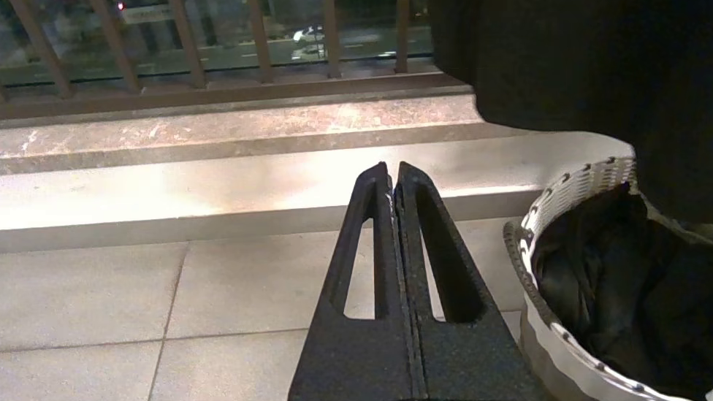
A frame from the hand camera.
- farthest of the surface at <36, 216> and the surface at <566, 264>: The surface at <36, 216>.
- farthest of the surface at <325, 225> and the surface at <245, 83>: The surface at <325, 225>.
- camera depth of the surface at <16, 180>: 0.920 m.
- Euclidean the surface at <245, 83>–the surface at <566, 264>: 0.628 m.
- the surface at <293, 34> depth: 0.870 m.
- camera-to-surface at <77, 372> distance: 0.848 m.
- distance between the surface at <293, 34> and the surface at <325, 225>: 0.394 m.
